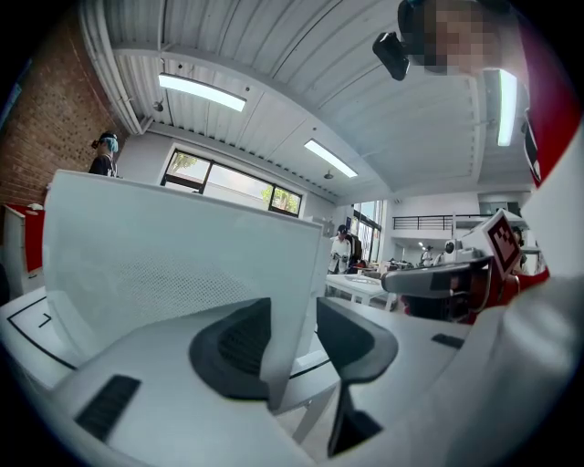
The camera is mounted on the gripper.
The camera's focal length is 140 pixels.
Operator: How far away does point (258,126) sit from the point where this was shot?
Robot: 1.95 meters
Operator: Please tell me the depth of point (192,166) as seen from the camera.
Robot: 2.39 meters
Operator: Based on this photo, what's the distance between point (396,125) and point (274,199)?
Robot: 2.93 meters
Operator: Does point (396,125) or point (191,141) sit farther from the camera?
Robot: point (191,141)
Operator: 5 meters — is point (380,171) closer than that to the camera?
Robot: yes
